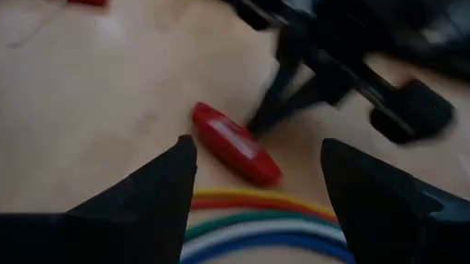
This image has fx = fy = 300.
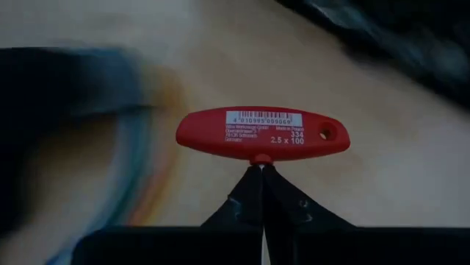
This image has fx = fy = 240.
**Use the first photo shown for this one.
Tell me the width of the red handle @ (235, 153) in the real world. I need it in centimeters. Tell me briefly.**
Side to side, the width of the red handle @ (235, 153) is about 2.7 centimeters.

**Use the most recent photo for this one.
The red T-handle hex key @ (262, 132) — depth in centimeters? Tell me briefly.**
The distance between the lens and the red T-handle hex key @ (262, 132) is 10.5 centimeters.

